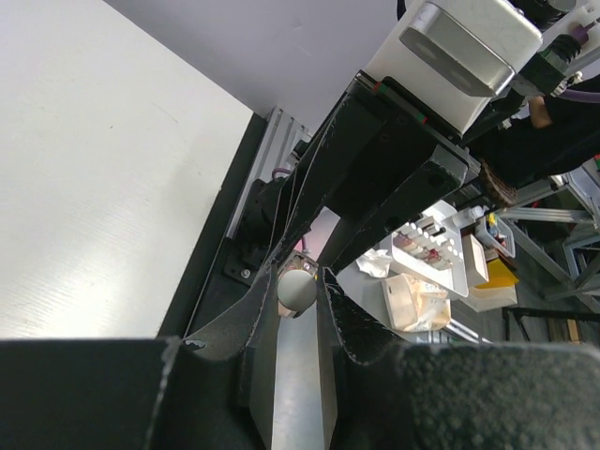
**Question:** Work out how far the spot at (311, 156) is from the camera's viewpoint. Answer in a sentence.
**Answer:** The spot at (311, 156) has a depth from the camera of 21.3 cm.

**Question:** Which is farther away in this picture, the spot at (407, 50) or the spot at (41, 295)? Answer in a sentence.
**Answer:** Of the two, the spot at (407, 50) and the spot at (41, 295), the farther is the spot at (41, 295).

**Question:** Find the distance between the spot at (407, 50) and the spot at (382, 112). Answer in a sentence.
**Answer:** Taking depth into account, the spot at (407, 50) and the spot at (382, 112) are 2.9 cm apart.

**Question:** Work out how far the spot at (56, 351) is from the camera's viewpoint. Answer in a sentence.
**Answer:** The spot at (56, 351) lies at roughly 3.5 cm from the camera.

